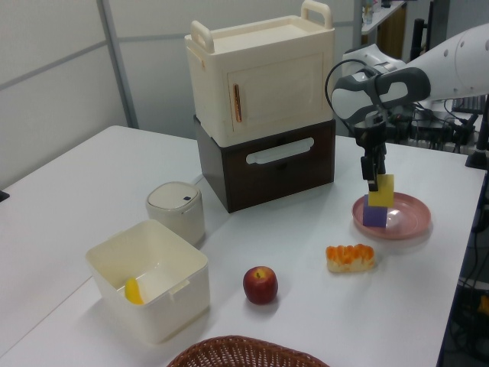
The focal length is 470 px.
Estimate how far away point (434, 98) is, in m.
0.803
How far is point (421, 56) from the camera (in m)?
0.801
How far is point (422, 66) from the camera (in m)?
0.786
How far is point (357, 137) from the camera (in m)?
1.127
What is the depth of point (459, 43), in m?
0.734
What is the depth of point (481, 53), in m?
0.690
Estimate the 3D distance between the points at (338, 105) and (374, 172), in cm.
24.4
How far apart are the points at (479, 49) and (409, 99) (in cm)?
14.8
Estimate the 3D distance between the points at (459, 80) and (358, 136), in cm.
38.8
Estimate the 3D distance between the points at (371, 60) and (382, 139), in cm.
20.1
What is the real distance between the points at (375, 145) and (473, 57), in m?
0.421
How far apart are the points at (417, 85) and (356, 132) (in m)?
0.337
